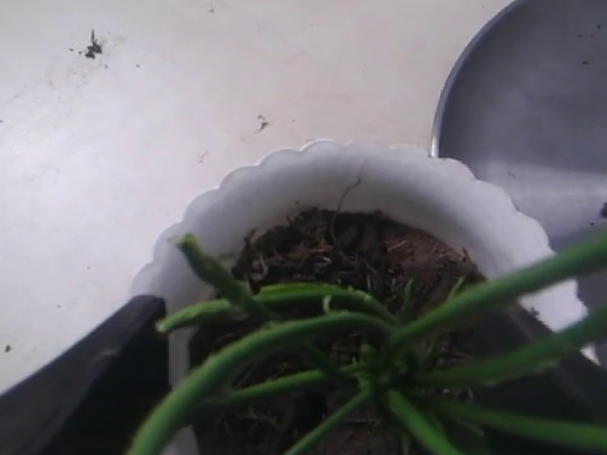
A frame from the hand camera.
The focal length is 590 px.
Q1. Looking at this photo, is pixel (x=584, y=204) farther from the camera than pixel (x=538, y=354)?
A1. Yes

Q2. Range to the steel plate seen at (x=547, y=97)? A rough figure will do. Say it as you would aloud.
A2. Twenty-seven centimetres

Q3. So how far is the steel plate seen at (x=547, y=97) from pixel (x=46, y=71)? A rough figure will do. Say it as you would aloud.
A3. Twenty-five centimetres

